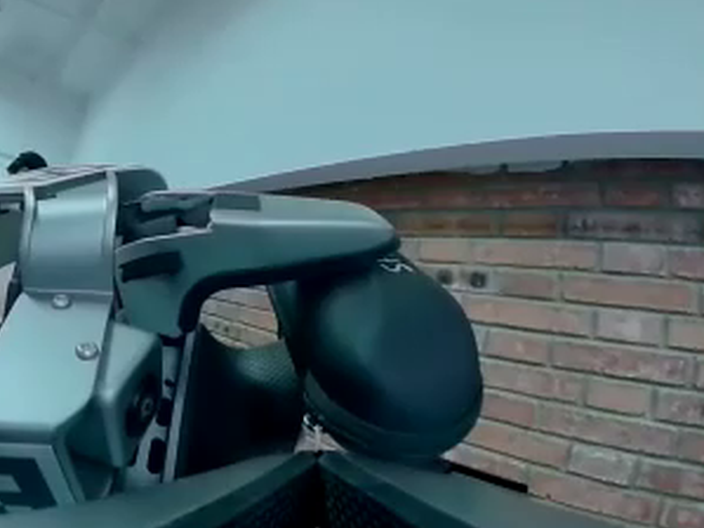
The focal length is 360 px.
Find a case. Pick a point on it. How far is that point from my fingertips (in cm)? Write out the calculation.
Where the fingertips would meet: at (298, 454), depth ≈ 10.7 cm
Case: at (377, 352), depth ≈ 11.4 cm
Ahead = object depth − fingertip depth = 11.4 − 10.7 = 0.7 cm
Right of the fingertips ≈ 2.6 cm
Down from the fingertips ≈ -3.2 cm
Distance = √(ahead² + right² + down²) = √(0.7² + 2.6² + (-3.2)²) = 4.2 cm
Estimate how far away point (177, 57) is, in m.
1.752
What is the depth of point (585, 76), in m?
0.471
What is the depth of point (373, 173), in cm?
84.2
